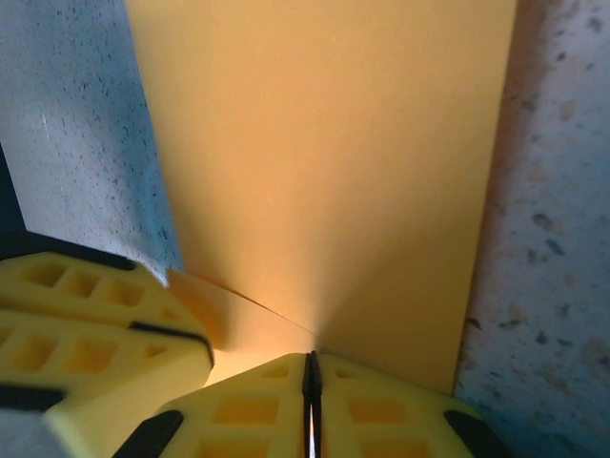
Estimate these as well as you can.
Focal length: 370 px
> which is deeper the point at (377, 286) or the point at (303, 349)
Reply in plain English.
The point at (303, 349) lies farther out.
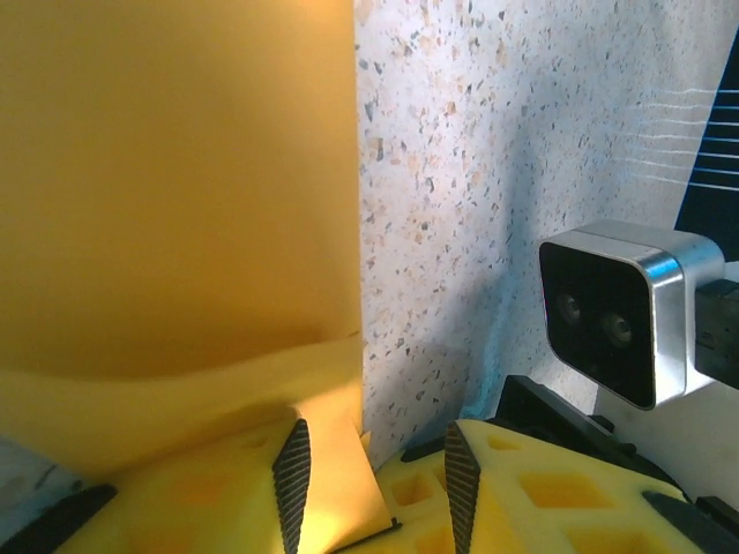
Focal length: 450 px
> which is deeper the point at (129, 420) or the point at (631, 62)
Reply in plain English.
The point at (631, 62) lies farther out.
